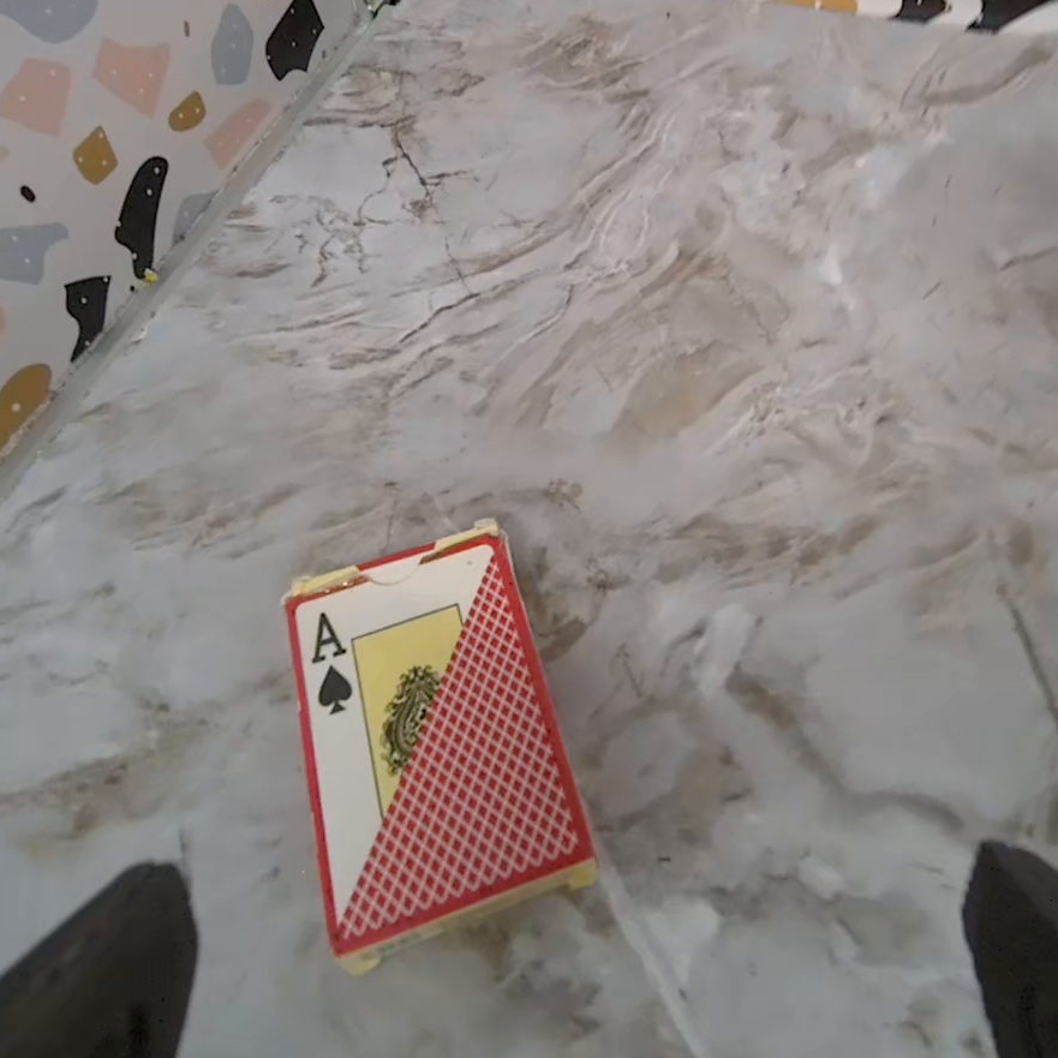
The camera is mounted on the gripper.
the playing-card box width	6 cm
the playing-card box real-world length	9 cm
